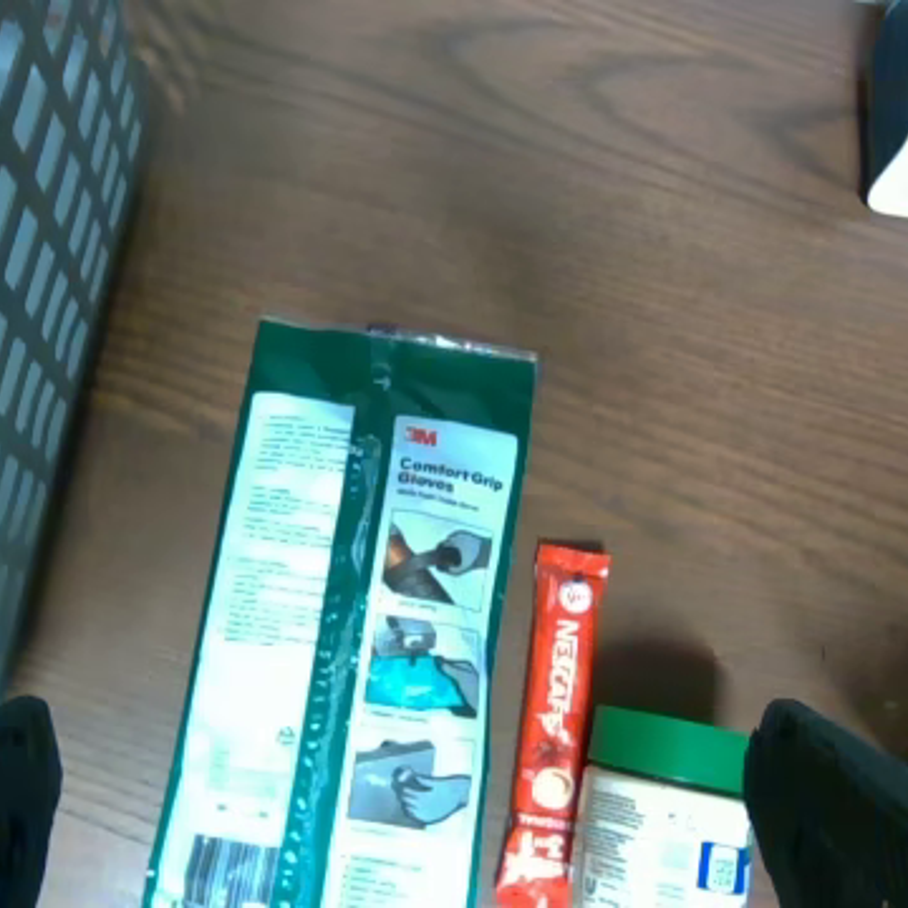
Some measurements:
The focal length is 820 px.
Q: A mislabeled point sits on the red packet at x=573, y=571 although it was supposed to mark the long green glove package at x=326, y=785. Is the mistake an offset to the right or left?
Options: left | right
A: right
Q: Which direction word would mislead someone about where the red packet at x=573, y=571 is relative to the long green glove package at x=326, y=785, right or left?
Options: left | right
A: left
